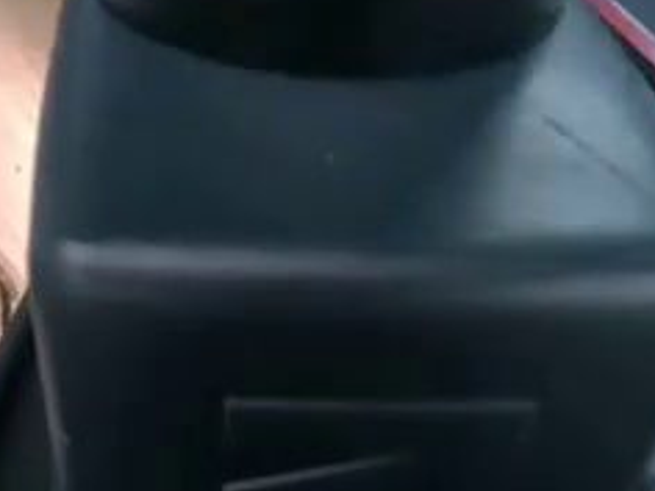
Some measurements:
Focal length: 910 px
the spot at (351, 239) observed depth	0.046 m
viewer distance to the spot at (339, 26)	0.052 m
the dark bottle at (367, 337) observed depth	0.047 m
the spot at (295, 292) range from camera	0.046 m
